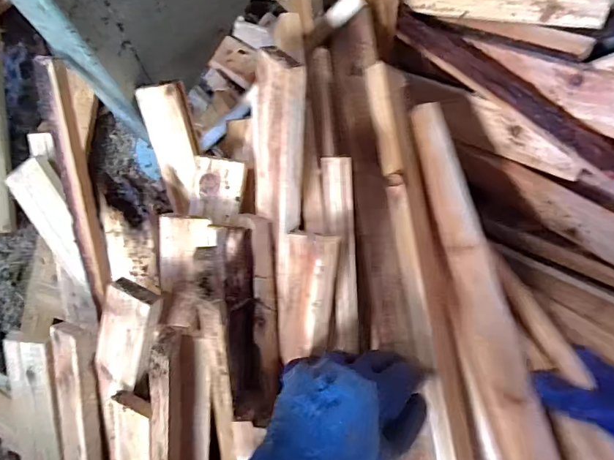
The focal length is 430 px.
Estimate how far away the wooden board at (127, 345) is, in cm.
40.7
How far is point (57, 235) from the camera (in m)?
0.50
